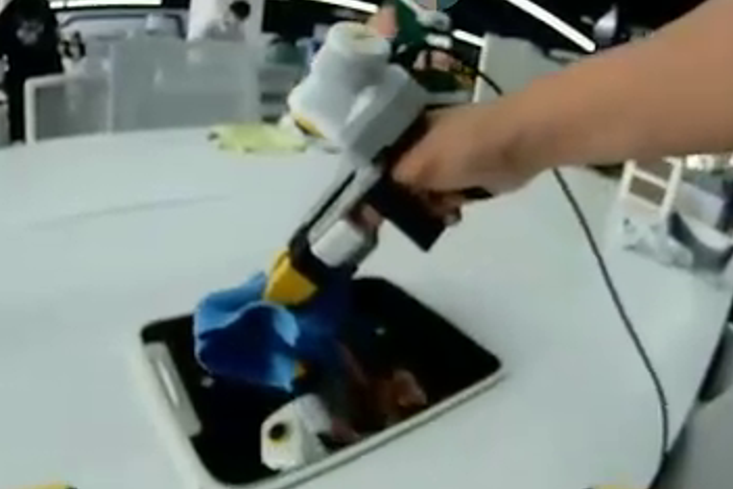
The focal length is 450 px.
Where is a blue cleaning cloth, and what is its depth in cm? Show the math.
Pixel: (249, 339)
Edges: (194, 328), (338, 335)
Apparent size = √((338 - 194)² + (335 - 328)²) = 144 px
Actual size ≈ 10.2 cm
Depth = focal length · actual size / apparent size = 450 · 10.2 / 144 = 31.9 cm
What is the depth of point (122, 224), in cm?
48.1
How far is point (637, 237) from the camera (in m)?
0.656
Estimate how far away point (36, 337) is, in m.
0.286
